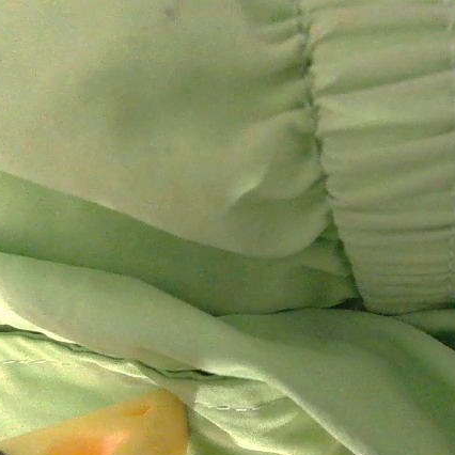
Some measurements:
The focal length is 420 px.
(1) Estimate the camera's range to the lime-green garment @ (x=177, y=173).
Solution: The distance from the camera to the lime-green garment @ (x=177, y=173) is 7.1 cm.
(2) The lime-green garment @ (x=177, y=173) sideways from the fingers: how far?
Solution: Measured sideways from the fingers, the position of the lime-green garment @ (x=177, y=173) is 1.8 cm to the left.
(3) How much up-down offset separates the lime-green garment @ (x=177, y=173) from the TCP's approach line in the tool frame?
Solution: The TCP, moving up or down in the tool frame to center on the lime-green garment @ (x=177, y=173), needs to go 5.3 cm up.
